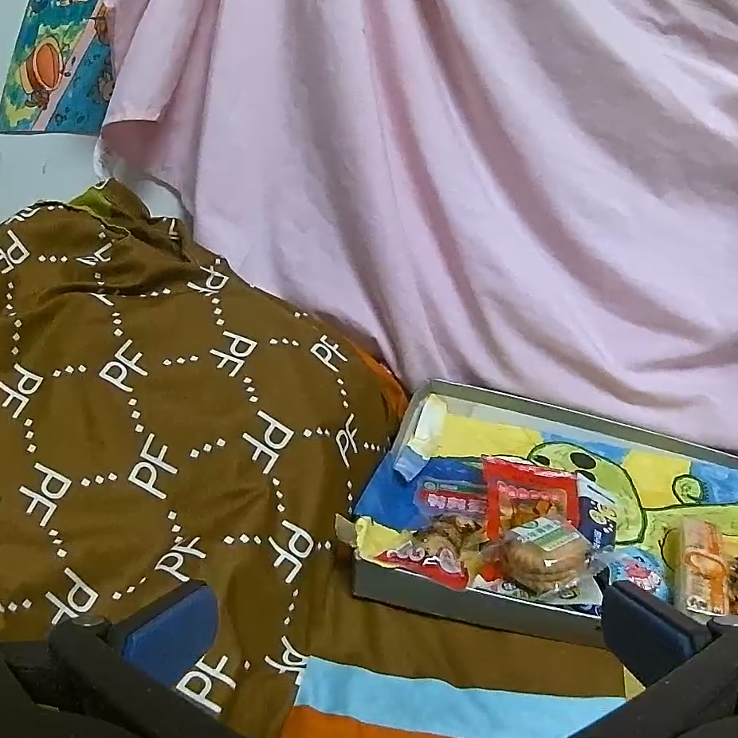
**What's the camera depth reading for the wrapped biscuit seen at (543,559) in inches? Leave out the unit.**
14

**the wrapped biscuit seen at (543,559) broader than 3.9 inches**
No.

